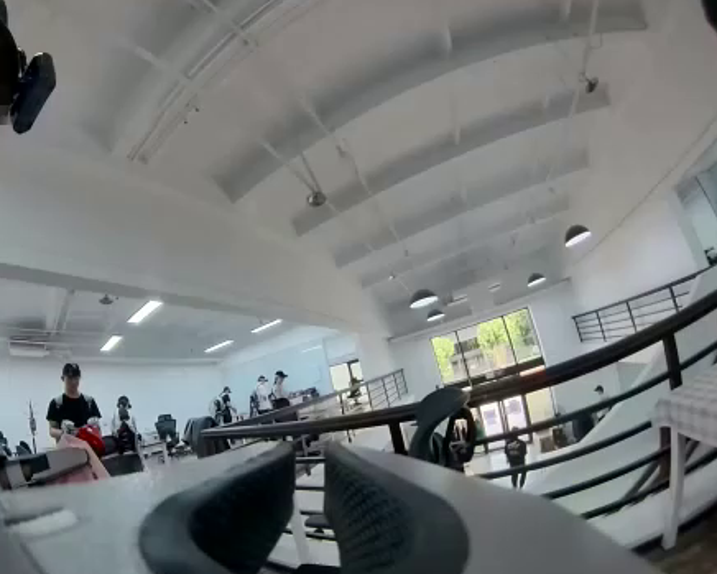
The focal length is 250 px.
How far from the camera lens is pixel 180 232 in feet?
6.761

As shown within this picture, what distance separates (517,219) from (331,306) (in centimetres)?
499.6

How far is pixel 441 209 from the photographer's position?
5094 millimetres

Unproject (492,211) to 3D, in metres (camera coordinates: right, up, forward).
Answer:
(3.022, 1.721, 5.402)

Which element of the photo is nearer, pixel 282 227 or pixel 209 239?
pixel 209 239

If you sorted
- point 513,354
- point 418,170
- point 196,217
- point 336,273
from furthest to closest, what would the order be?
point 513,354
point 336,273
point 418,170
point 196,217

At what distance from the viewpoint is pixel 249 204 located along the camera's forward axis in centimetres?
330.6

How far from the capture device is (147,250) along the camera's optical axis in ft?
5.406

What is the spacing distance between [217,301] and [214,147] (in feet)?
5.605

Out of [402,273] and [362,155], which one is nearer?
[362,155]

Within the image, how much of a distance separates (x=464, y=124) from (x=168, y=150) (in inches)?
147.57

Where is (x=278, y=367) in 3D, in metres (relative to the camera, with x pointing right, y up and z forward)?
(-2.194, -2.245, 6.404)

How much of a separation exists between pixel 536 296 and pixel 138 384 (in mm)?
11648

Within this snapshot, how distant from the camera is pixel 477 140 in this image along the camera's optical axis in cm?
345.7

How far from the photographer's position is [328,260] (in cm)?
547.9

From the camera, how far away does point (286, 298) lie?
3496mm

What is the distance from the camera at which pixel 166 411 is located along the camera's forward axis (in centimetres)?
479.6
